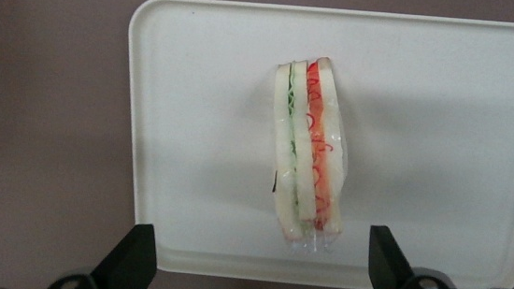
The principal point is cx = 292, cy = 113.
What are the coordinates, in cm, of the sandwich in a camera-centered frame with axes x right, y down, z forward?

1.0, 3.0, 25.2

